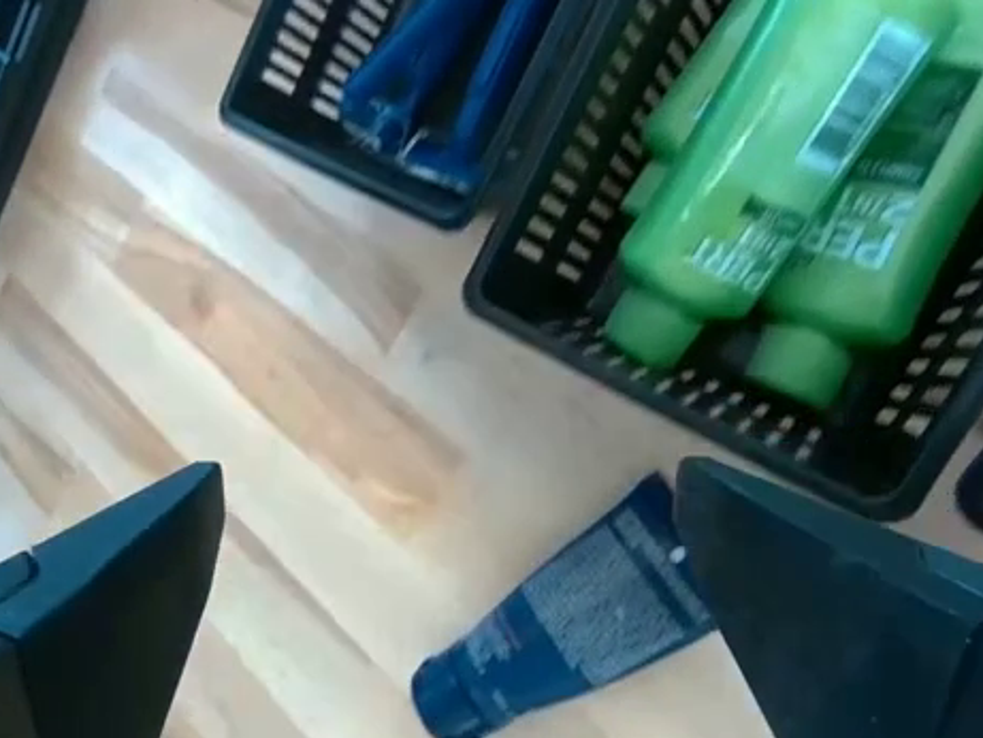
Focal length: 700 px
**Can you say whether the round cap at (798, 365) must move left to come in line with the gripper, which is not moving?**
Yes.

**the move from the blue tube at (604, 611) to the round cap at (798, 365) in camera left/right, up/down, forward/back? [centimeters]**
Right: 3.9 cm, up: 7.3 cm and back: 3.5 cm.

